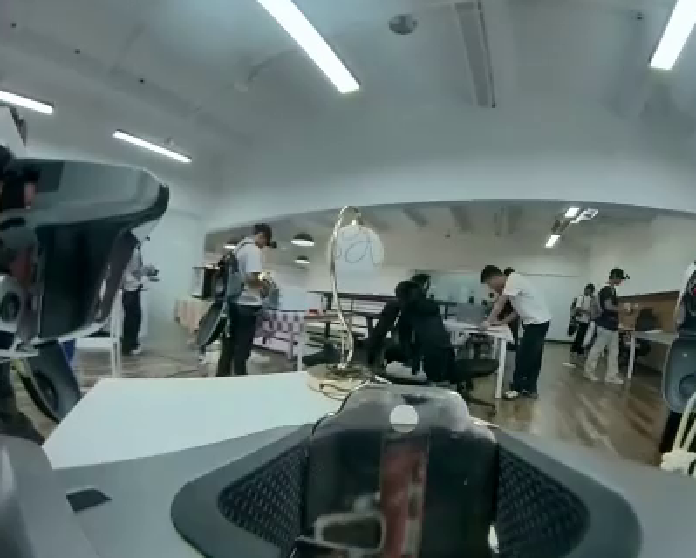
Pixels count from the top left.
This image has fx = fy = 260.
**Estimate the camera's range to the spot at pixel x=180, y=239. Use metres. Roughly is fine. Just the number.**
4.5

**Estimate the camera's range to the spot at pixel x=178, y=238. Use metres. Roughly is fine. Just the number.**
4.5

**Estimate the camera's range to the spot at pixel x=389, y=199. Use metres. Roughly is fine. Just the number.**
3.0

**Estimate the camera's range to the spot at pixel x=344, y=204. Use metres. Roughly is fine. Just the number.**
3.3

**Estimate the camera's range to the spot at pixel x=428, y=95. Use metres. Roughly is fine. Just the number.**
2.7

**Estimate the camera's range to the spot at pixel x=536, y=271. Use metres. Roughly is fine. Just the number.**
4.7

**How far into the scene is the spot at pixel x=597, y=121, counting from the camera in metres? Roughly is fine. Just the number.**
1.8

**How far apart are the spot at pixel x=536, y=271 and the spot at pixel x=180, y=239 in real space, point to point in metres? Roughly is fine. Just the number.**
7.0

